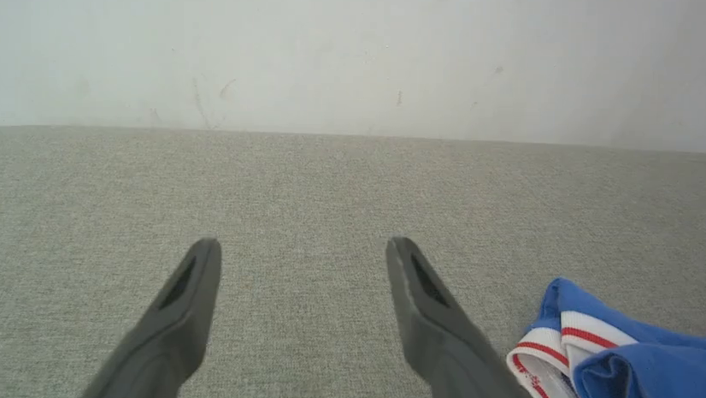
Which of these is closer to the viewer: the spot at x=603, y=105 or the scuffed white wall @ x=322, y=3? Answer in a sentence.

Of the spot at x=603, y=105 and the scuffed white wall @ x=322, y=3, nearest the camera position is the scuffed white wall @ x=322, y=3.

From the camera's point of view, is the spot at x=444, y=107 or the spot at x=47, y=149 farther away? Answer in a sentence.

Depth comparison of the spot at x=47, y=149 and the spot at x=444, y=107: the farther is the spot at x=444, y=107.

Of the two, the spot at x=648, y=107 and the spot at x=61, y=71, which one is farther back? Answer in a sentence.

Between the spot at x=648, y=107 and the spot at x=61, y=71, the object deeper in the scene is the spot at x=648, y=107.

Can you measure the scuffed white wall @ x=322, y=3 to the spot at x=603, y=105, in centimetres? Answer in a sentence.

The scuffed white wall @ x=322, y=3 and the spot at x=603, y=105 sit about 42.6 cm from each other.

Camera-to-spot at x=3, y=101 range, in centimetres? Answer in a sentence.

In camera coordinates, the spot at x=3, y=101 has a depth of 51.1 cm.

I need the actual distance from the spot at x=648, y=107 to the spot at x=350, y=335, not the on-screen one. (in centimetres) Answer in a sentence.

Taking depth into account, the spot at x=648, y=107 and the spot at x=350, y=335 are 63.0 cm apart.

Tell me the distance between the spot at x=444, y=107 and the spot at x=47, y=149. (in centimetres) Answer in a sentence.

Taking depth into account, the spot at x=444, y=107 and the spot at x=47, y=149 are 47.2 cm apart.

